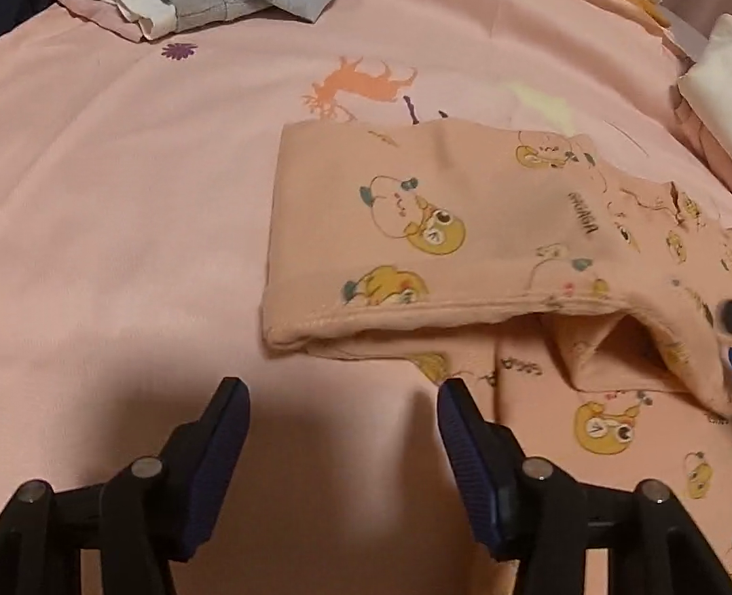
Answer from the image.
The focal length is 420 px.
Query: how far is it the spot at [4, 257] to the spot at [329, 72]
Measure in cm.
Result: The distance is about 20.5 centimetres.
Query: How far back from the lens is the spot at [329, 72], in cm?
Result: Its depth is about 22.8 centimetres.
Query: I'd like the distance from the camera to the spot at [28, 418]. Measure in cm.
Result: It's 9.6 centimetres away.
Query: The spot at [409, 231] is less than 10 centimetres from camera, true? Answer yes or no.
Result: No
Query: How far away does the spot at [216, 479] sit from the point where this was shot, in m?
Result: Roughly 0.081 metres from the viewpoint.
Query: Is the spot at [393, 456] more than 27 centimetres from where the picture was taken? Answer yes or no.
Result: No
